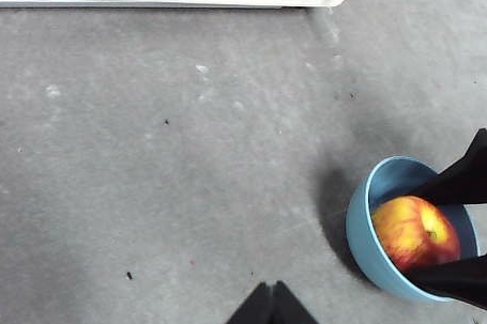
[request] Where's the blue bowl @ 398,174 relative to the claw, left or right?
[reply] right
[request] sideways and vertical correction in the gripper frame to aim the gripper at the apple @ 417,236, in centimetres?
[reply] right: 11 centimetres; down: 10 centimetres
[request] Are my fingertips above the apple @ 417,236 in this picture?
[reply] no
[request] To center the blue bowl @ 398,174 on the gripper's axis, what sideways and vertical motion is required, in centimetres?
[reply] right: 11 centimetres; down: 8 centimetres
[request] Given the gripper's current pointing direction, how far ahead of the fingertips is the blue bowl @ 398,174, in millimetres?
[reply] 299 millimetres
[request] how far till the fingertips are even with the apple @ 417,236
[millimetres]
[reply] 224 millimetres
